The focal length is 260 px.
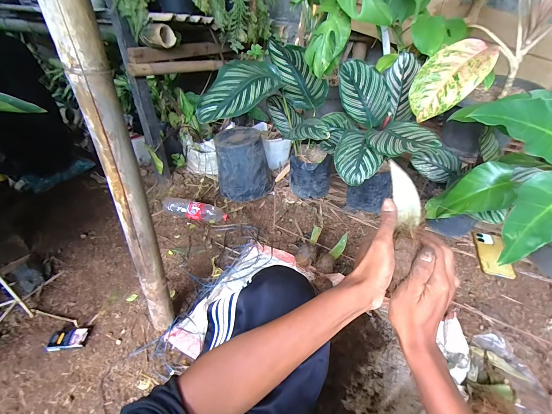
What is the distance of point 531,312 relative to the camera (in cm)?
96.2

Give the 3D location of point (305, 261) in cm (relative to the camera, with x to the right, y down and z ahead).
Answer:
(11.8, 21.7, 105.5)

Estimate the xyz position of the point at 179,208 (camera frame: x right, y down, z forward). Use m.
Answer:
(-0.506, 0.006, 1.372)

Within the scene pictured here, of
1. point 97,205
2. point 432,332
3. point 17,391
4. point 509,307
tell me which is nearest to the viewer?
point 432,332

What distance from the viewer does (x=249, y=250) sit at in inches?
44.76

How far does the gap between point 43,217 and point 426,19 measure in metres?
1.670

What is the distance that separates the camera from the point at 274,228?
127.0cm

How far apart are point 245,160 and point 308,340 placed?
1118 mm

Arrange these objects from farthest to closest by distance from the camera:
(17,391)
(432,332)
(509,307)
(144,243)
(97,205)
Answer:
(97,205)
(509,307)
(17,391)
(144,243)
(432,332)

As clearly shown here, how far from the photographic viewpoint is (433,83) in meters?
0.638

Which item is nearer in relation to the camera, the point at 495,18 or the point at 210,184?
the point at 495,18

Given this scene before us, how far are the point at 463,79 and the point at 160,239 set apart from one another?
4.016 ft

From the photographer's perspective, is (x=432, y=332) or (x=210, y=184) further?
(x=210, y=184)

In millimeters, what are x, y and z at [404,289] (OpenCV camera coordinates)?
(155, 99, 315)

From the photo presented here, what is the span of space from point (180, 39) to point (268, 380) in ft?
4.837

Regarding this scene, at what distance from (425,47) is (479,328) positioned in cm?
90.6

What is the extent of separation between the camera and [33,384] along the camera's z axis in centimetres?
70.9

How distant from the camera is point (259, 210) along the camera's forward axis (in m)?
1.411

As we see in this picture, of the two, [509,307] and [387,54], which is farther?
[509,307]

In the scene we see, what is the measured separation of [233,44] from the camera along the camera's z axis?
1.317 meters

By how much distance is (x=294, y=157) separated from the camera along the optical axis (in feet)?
3.047

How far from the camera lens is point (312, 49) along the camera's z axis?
2.110ft

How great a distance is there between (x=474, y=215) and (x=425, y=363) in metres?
0.509
